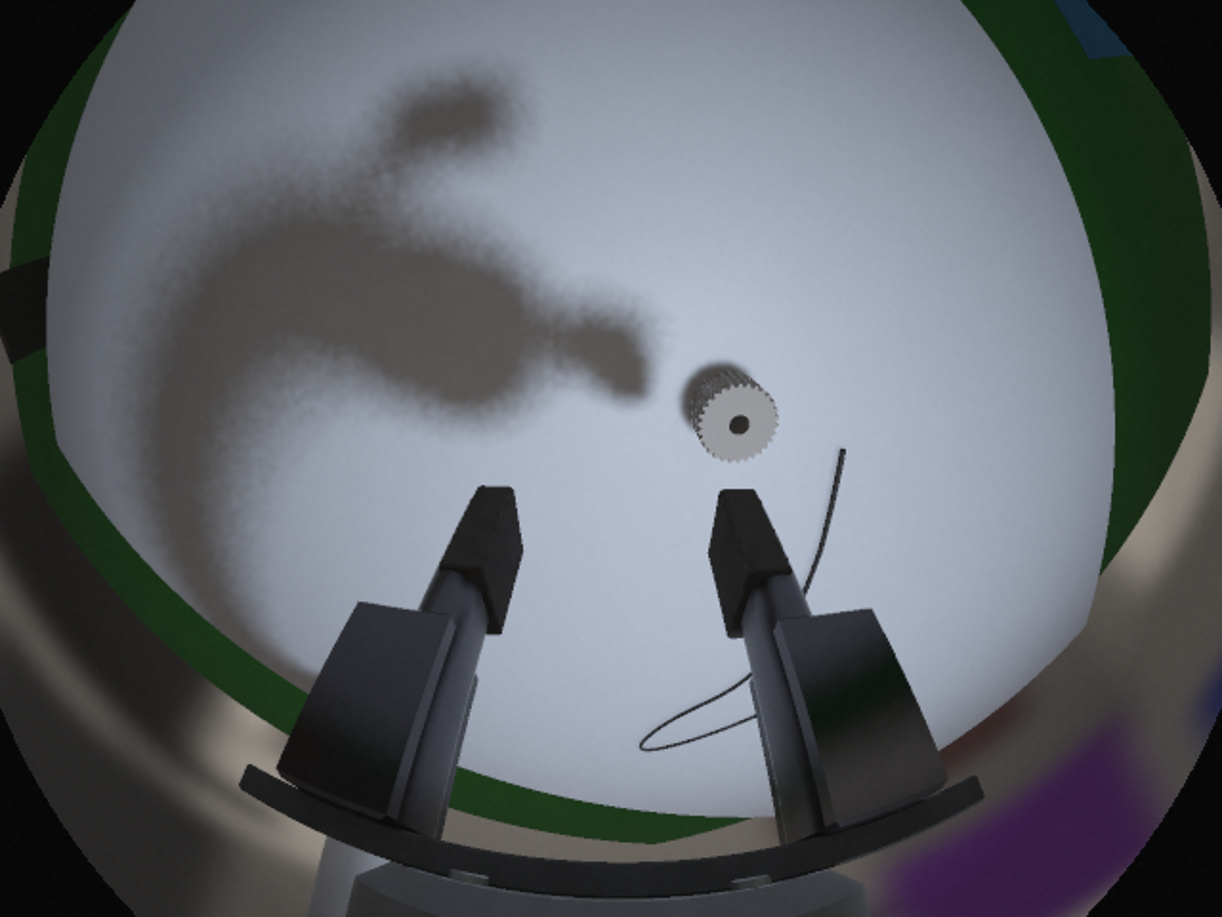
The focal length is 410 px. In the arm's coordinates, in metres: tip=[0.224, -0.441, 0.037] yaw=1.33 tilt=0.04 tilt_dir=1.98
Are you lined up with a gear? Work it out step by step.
Gear: at (732, 404)
Spot straight below the gripper: (611, 411)
Error right in the picture: about 0.050 m
Error up in the picture: about 0.012 m
Picture right, in the arm's axes = (cos(yaw), sin(yaw)) = (cos(1.33), sin(1.33)) = (0.238, 0.971)
Picture up, in the arm's axes = (-sin(yaw), cos(yaw)) = (-0.971, 0.238)
Move = error right * picture right + error up * picture up = 0.050 * (0.238, 0.971) + 0.012 * (-0.971, 0.238) = (0.000, 0.051) m
New position = tip + move = (0.224, -0.441) + (0.000, 0.051) = (0.224, -0.390) m
Distance to move = sqrt(0.000^2 + 0.051^2) = 0.051 m
Lined up (within 0.02 m)? 0.051 >= 0.02, so no
